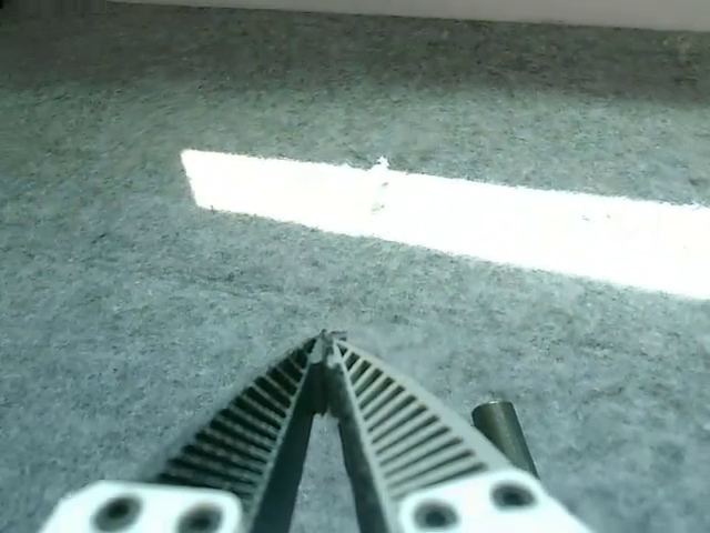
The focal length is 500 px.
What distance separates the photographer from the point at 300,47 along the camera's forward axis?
1.348 feet

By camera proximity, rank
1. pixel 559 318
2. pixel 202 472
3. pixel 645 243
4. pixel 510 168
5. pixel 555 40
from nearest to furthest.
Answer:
pixel 202 472 < pixel 559 318 < pixel 645 243 < pixel 510 168 < pixel 555 40

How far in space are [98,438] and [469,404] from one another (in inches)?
6.50

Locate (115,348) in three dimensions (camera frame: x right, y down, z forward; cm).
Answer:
(-11.9, 4.0, 25.0)

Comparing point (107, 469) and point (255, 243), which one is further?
point (255, 243)

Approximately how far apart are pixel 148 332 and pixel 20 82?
29.0 cm

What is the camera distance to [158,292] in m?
0.27

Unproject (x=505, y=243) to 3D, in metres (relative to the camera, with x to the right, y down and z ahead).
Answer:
(0.082, -0.013, 0.274)

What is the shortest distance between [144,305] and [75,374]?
0.148ft

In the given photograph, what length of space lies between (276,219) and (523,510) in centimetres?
24.2

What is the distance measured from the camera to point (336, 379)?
0.12 metres

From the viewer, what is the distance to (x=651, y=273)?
0.26 meters

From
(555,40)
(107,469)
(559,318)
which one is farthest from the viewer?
(555,40)

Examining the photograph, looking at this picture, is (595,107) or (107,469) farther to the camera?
(595,107)

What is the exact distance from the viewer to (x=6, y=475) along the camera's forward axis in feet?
0.70

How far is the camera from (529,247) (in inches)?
10.70

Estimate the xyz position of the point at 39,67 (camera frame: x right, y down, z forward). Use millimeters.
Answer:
(-265, -167, 420)

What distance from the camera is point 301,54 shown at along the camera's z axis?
1.325ft

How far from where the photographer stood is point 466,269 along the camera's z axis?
0.871 ft

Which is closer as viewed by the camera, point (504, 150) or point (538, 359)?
point (538, 359)

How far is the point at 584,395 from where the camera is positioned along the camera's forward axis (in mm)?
220

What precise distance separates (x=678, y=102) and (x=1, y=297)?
436 millimetres

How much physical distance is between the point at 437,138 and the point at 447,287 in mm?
120
